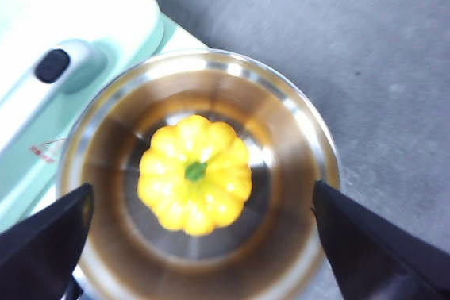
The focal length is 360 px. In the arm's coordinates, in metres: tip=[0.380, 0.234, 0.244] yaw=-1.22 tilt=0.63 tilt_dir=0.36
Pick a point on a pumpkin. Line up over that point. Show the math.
Pumpkin: pixel (195, 175)
Spot straight below the gripper: (203, 198)
Offset right in the picture ≈ -0.006 m
Offset up in the picture ≈ 0.014 m
Picture right, in the arm's axes = (cos(yaw), sin(yaw)) = (cos(-1.22), sin(-1.22)) = (0.344, -0.939)
Picture up, in the arm's axes = (-sin(yaw), cos(yaw)) = (0.939, 0.344)
Move = offset right * picture right + offset up * picture up = -0.006 * (0.344, -0.939) + 0.014 * (0.939, 0.344) = (0.011, 0.010) m
Goal = tip + move = (0.380, 0.234) + (0.011, 0.010) = (0.391, 0.244) m
Distance to move = sqrt(0.011^2 + 0.010^2) = 0.015 m
Lined up already (within 0.02 m)? 0.015 < 0.02, so yes
